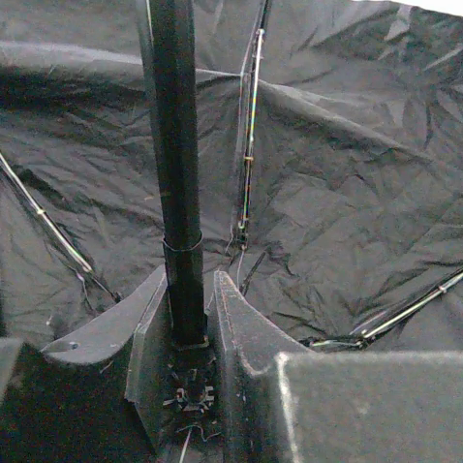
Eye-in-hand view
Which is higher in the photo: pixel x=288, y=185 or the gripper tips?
pixel x=288, y=185
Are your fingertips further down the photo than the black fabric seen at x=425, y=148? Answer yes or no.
yes
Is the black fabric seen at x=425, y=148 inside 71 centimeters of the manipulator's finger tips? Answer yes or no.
yes
